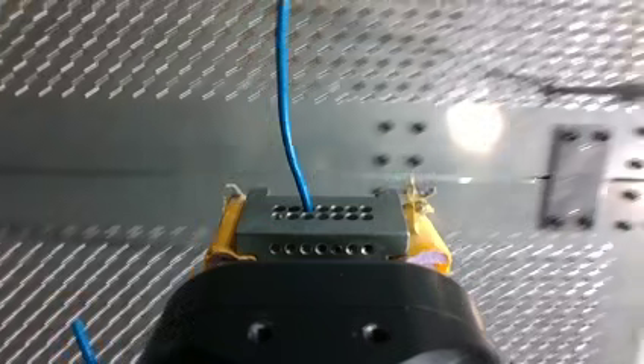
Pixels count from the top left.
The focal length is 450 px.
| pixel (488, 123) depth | 0.417 m |
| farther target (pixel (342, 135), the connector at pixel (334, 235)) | Pixel (342, 135) |
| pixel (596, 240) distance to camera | 0.447 m |
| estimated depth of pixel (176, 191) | 0.420 m |
